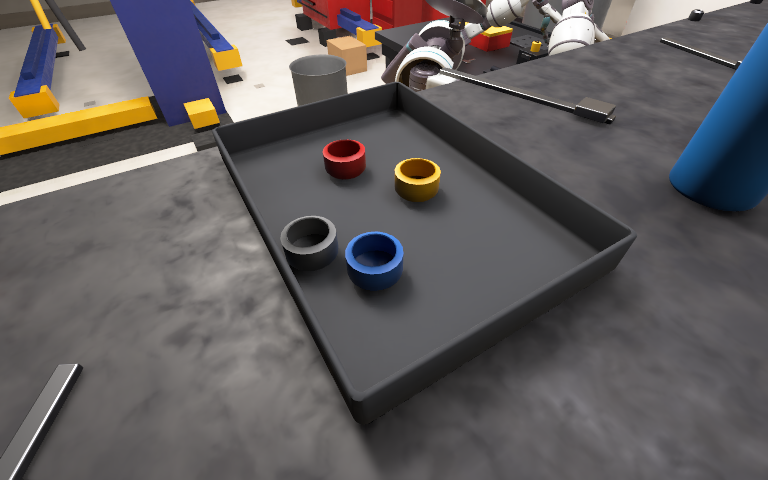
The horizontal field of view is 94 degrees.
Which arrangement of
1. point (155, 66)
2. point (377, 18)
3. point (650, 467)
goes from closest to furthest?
point (650, 467) < point (155, 66) < point (377, 18)

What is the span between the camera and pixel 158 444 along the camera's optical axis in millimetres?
235

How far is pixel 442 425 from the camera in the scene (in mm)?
240

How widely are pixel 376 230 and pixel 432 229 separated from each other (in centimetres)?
5.7

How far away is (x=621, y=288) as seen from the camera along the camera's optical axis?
318 mm

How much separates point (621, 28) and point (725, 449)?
5.590m

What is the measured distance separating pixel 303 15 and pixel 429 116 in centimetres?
581.0

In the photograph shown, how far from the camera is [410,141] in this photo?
48.8cm

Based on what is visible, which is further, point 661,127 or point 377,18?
point 377,18

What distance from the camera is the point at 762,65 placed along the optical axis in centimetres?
31.4

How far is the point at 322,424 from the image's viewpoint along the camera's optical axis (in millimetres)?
242

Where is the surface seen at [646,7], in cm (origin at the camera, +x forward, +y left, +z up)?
(277.1, -201.1, 178.1)

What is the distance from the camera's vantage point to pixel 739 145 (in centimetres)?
34.4

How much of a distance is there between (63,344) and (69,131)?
3791mm

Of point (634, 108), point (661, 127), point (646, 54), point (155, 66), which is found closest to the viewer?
point (661, 127)

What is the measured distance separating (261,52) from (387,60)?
290.8 cm

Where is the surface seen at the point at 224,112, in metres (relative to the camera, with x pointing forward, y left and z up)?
(3.468, 1.529, 1.222)

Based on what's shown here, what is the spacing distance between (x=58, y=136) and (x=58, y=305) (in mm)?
3772

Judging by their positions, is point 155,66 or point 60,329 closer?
point 60,329

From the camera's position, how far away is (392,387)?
220 mm

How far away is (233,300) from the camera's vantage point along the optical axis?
0.314m

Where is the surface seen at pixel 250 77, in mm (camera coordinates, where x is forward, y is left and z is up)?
(4110, 1517, 1846)

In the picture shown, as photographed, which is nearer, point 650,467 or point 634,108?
point 650,467
